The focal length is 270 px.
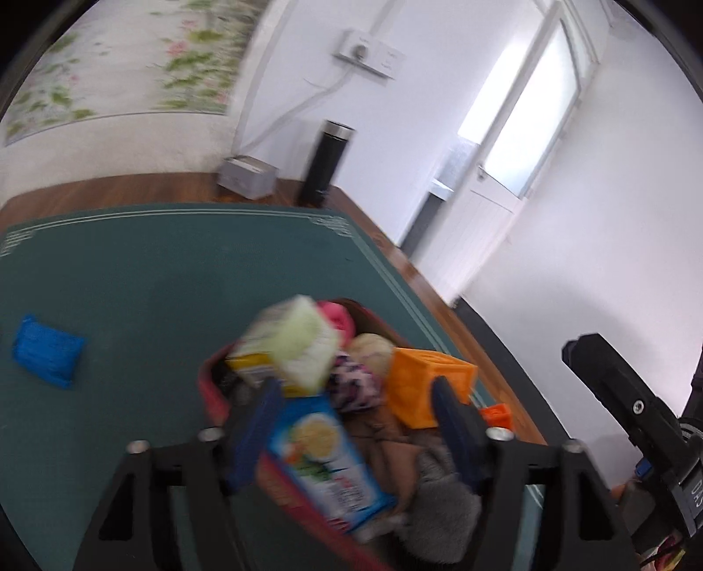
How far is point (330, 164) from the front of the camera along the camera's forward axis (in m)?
0.52

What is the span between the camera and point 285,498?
5.91 inches

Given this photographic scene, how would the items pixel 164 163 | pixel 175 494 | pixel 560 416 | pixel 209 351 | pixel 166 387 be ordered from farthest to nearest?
1. pixel 560 416
2. pixel 164 163
3. pixel 209 351
4. pixel 166 387
5. pixel 175 494

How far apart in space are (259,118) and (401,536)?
0.74 metres

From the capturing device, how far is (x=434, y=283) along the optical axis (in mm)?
1272

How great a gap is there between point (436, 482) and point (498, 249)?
164.4 centimetres

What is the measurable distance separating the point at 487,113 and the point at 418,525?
1.14 meters

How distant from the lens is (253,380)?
167mm

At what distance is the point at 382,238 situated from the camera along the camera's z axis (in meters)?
0.58

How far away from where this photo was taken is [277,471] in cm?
13.8

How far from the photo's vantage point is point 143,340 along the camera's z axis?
205mm

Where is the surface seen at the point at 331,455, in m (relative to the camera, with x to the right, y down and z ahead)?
(-0.015, 0.090, 0.148)

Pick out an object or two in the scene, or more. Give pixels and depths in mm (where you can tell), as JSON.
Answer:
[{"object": "red container", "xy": [214, 391], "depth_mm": 156}, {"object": "light orange cube", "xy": [424, 384]}]

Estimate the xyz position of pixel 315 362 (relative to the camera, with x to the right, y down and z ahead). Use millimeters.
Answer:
(-25, 34, 167)

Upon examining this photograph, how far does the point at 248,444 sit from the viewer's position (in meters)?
0.07

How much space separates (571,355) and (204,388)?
0.688 feet

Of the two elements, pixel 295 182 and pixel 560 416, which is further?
pixel 560 416

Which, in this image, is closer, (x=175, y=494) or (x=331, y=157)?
(x=175, y=494)
